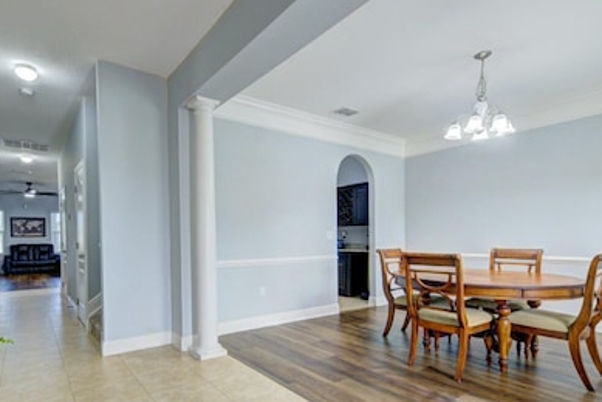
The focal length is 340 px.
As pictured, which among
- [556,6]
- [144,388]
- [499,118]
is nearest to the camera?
[144,388]

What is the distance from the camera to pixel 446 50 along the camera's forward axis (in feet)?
10.2

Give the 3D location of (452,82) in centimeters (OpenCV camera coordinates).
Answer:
(146, -114, 376)

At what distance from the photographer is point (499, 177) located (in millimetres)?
4962

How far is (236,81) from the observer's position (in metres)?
2.75

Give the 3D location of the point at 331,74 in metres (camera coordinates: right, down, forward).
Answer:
(0.25, -1.17, 3.48)

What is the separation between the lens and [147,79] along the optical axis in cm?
333

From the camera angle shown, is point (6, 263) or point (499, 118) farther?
point (6, 263)

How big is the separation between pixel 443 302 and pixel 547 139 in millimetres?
2583

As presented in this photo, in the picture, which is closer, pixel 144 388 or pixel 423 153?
pixel 144 388

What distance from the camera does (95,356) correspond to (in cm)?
283

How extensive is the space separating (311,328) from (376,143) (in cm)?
304

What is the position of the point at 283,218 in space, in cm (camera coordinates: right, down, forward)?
(-26, 26, 433)

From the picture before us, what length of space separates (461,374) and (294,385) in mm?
1276

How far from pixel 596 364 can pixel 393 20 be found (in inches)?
113

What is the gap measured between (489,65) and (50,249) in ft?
41.0

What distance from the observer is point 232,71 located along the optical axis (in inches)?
102

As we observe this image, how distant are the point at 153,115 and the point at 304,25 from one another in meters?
1.95

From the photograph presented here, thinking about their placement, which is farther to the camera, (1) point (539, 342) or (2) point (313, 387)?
(1) point (539, 342)

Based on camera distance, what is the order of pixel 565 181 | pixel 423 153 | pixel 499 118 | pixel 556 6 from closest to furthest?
pixel 556 6 < pixel 499 118 < pixel 565 181 < pixel 423 153

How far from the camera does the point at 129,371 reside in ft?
8.18

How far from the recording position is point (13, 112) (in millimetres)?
4054

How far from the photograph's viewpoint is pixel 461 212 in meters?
5.27
